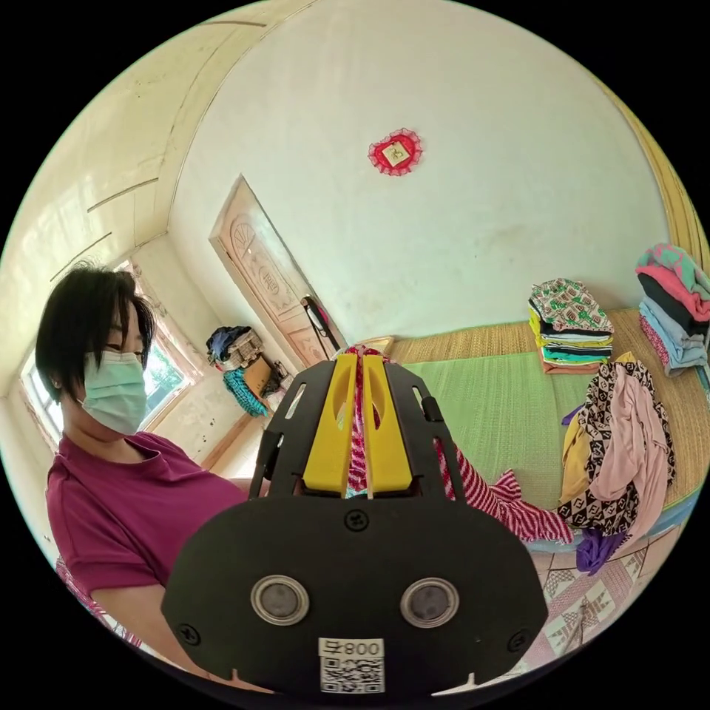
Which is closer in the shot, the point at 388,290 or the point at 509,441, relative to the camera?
the point at 509,441

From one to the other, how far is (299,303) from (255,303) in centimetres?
87.6

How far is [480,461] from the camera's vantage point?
2.227ft

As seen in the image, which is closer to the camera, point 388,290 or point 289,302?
point 388,290

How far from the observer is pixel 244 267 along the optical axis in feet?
7.558

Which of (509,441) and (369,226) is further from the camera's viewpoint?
(369,226)

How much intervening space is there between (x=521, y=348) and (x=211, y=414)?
4.296m

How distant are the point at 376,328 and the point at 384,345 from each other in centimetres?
23.3

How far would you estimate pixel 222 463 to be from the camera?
291.2cm

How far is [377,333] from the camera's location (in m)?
1.924

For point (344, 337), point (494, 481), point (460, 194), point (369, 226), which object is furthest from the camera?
point (344, 337)

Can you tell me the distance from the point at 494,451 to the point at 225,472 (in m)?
3.677

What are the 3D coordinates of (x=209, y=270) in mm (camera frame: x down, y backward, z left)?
(-1431, -2577, 2289)

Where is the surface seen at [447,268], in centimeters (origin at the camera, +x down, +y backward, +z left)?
(-63.4, -123.8, -62.9)

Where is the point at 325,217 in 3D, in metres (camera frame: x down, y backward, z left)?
(-1.133, -1.389, 0.230)

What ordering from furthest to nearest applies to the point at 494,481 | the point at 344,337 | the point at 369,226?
the point at 344,337
the point at 369,226
the point at 494,481

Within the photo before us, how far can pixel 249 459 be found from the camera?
8.867 ft

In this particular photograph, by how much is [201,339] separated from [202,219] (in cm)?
205.3

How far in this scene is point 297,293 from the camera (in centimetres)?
212.9

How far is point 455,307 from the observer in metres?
1.387

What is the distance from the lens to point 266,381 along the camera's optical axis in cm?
312.7

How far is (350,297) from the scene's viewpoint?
5.946ft

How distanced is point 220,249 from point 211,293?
1057 mm
